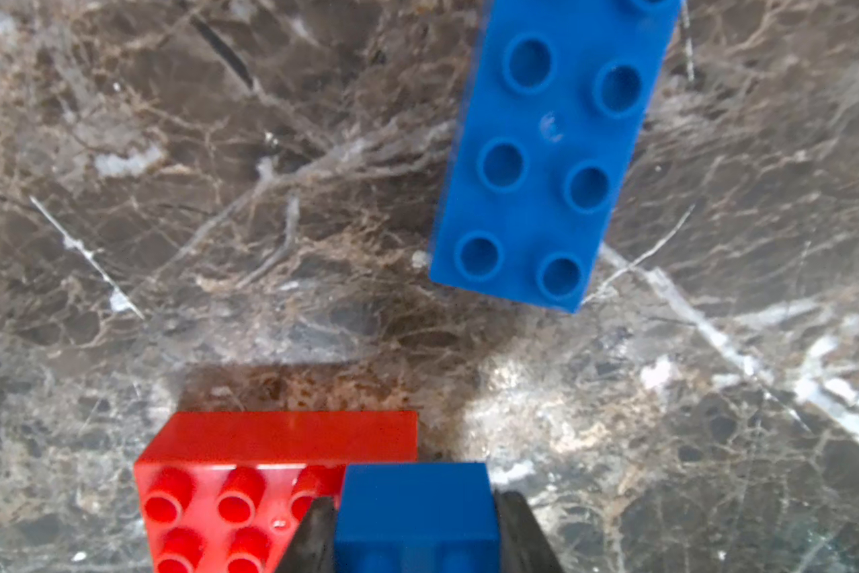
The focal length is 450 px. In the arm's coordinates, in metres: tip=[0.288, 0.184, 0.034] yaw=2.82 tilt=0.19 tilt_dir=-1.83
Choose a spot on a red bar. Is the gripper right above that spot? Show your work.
Red bar: at (223, 491)
Where the gripper would land: (420, 520)
Error right in the image ≈ -0.043 m
Error up in the image ≈ 0.003 m
Image right, in the arm's axes = (cos(yaw), sin(yaw)) = (cos(2.82), sin(2.82)) = (-0.949, 0.316)
Image up, in the arm's axes = (-sin(yaw), cos(yaw)) = (-0.316, -0.949)
Move = error right × image right + error up × image up = -0.043 × (-0.949, 0.316) + 0.003 × (-0.316, -0.949) = (0.040, -0.016) m
Target = tip + move = (0.288, 0.184) + (0.040, -0.016) = (0.328, 0.168) m
Length of the move = √(0.040² + (-0.016)²) = 0.043 m
Lined up (within 0.02 m)? 0.043 ≥ 0.02, so no
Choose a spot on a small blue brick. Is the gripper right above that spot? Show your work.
Small blue brick: at (415, 511)
Where the gripper would land: (420, 520)
Error right in the image ≈ -0.001 m
Error up in the image ≈ 0.008 m
Image right, in the arm's axes = (cos(yaw), sin(yaw)) = (cos(2.82), sin(2.82)) = (-0.949, 0.316)
Image up, in the arm's axes = (-sin(yaw), cos(yaw)) = (-0.316, -0.949)
Move = error right × image right + error up × image up = -0.001 × (-0.949, 0.316) + 0.008 × (-0.316, -0.949) = (-0.002, -0.008) m
Target = tip + move = (0.288, 0.184) + (-0.002, -0.008) = (0.286, 0.176) m
Length of the move = √((-0.002)² + (-0.008)²) = 0.008 m
Lined up (within 0.02 m)? 0.008 < 0.02, so yes
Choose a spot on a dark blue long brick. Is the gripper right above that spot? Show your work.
Dark blue long brick: at (562, 97)
Where the gripper would land: (420, 520)
Error right in the image ≈ 0.025 m
Error up in the image ≈ 0.079 m
Image right, in the arm's axes = (cos(yaw), sin(yaw)) = (cos(2.82), sin(2.82)) = (-0.949, 0.316)
Image up, in the arm's axes = (-sin(yaw), cos(yaw)) = (-0.316, -0.949)
Move = error right × image right + error up × image up = 0.025 × (-0.949, 0.316) + 0.079 × (-0.316, -0.949) = (-0.049, -0.067) m
Target = tip + move = (0.288, 0.184) + (-0.049, -0.067) = (0.239, 0.117) m
Length of the move = √((-0.049)² + (-0.067)²) = 0.083 m
Lined up (within 0.02 m)? 0.083 ≥ 0.02, so no
